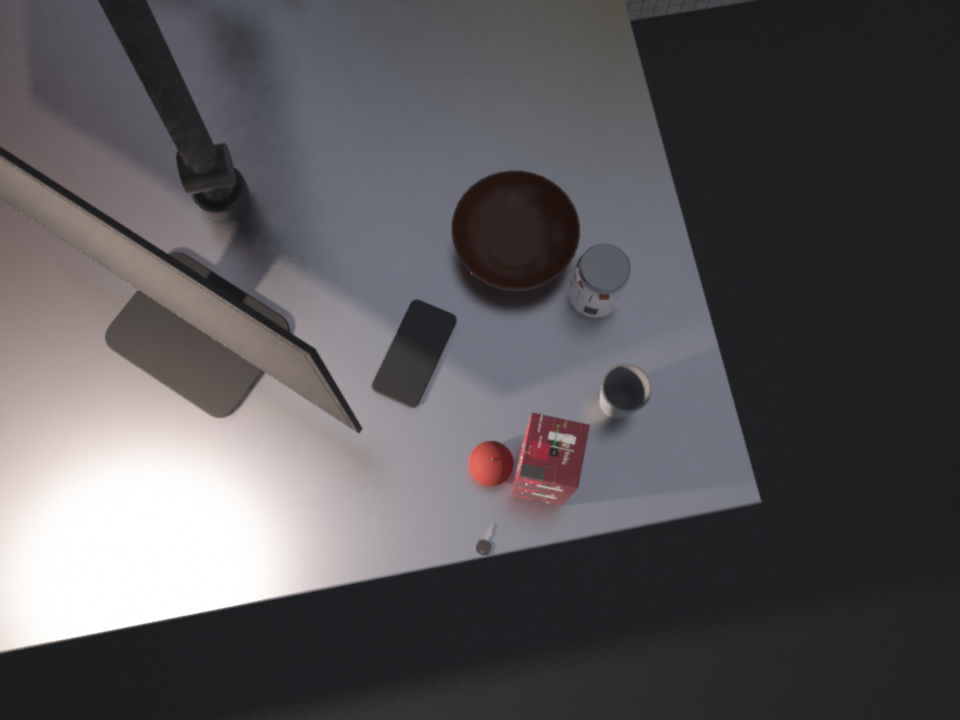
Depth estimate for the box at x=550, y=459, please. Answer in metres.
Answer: 1.03 metres
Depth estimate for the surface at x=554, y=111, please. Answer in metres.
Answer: 1.37 metres
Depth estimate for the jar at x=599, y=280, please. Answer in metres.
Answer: 1.18 metres
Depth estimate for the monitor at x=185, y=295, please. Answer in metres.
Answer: 0.92 metres
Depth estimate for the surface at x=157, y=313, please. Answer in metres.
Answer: 1.26 metres
